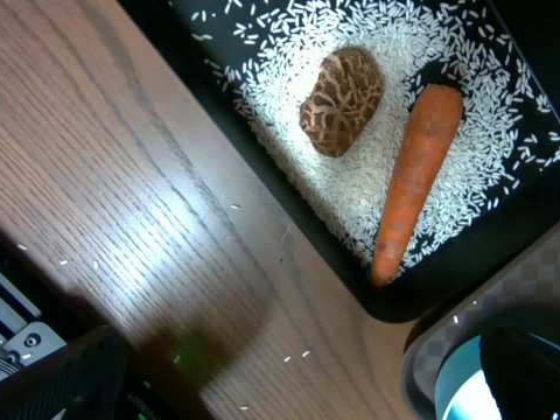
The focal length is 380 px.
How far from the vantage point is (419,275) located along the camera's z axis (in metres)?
0.264

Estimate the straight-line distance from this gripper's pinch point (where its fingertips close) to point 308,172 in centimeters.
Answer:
17.0

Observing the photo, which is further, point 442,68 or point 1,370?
point 1,370

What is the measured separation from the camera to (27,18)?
0.243 meters

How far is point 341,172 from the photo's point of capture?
9.93 inches

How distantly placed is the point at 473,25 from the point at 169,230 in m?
0.240

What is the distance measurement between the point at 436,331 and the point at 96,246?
0.839 feet

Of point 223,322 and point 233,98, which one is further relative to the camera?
point 223,322

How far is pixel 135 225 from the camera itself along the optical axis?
27.0 cm

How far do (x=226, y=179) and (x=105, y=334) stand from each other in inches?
6.95

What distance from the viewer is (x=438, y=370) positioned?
0.284m

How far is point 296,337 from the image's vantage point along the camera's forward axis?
284mm

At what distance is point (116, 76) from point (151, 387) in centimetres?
23.1

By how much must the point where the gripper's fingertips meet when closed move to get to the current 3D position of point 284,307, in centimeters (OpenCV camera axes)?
(-0.2, 3.8, 18.4)

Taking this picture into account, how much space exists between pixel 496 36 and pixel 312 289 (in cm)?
20.7

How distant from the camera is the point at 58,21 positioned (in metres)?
0.243

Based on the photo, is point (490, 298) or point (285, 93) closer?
point (285, 93)

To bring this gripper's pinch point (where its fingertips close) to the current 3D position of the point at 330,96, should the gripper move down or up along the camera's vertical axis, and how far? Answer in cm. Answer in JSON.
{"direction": "up", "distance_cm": 10.1}

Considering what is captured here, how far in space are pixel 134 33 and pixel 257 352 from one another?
0.236 m

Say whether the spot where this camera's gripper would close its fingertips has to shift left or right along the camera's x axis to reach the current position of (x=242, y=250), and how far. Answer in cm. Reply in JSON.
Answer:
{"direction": "left", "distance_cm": 3.2}

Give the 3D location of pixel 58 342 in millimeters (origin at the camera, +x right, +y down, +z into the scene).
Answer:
(-149, 89, 263)

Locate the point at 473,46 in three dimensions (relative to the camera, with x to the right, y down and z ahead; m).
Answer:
(0.123, -0.104, 0.231)

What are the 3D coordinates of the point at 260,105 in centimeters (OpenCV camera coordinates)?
(-1.2, -6.7, 24.7)

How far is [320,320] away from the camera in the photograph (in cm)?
28.0

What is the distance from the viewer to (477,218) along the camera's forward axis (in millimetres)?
256
